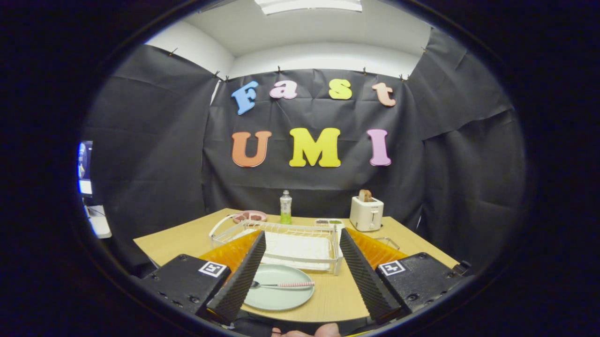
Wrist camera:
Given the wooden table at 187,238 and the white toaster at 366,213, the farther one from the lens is the white toaster.
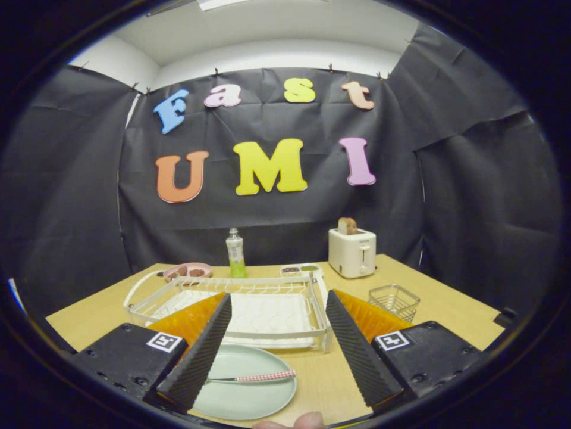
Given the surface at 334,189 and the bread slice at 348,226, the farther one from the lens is the surface at 334,189.
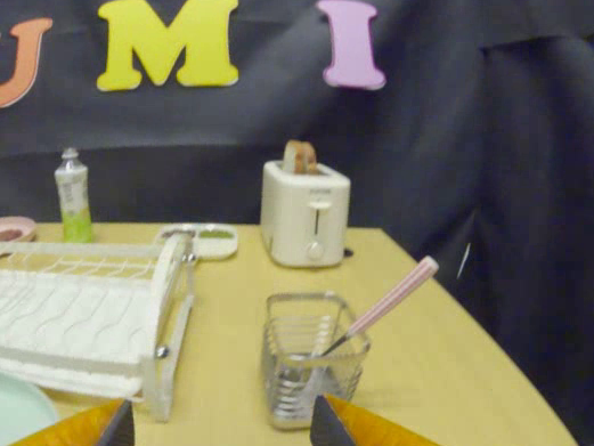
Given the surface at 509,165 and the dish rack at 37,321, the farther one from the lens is the surface at 509,165.
